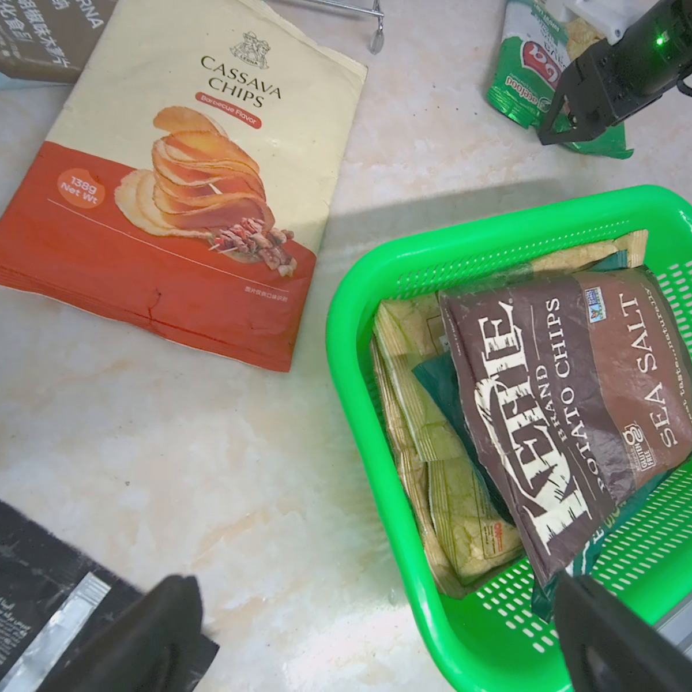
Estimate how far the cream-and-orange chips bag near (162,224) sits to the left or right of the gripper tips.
Best guess: 14.1 centimetres to the left.

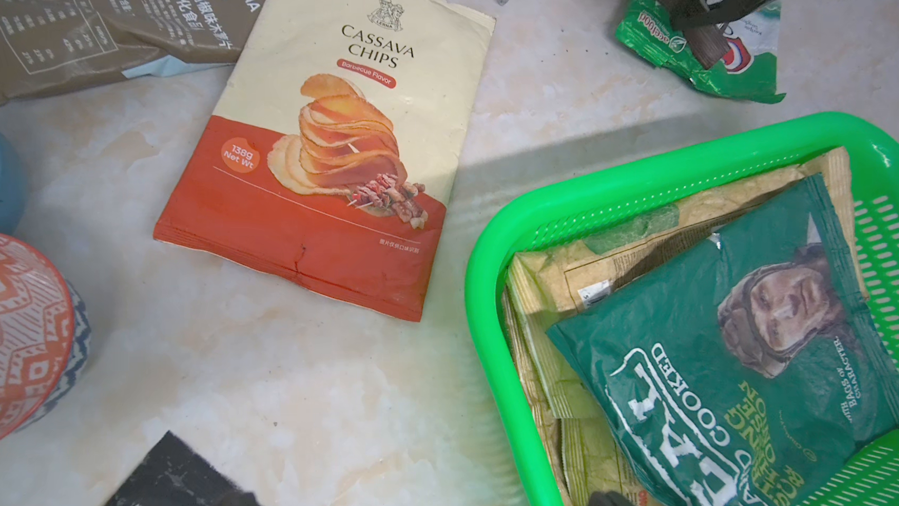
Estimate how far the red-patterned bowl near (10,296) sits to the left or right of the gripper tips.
Best guess: 21.4 centimetres to the left.

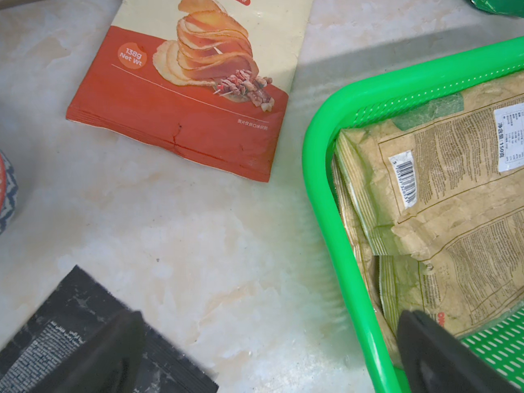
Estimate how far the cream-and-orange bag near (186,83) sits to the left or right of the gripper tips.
Best guess: 7.5 centimetres to the left.

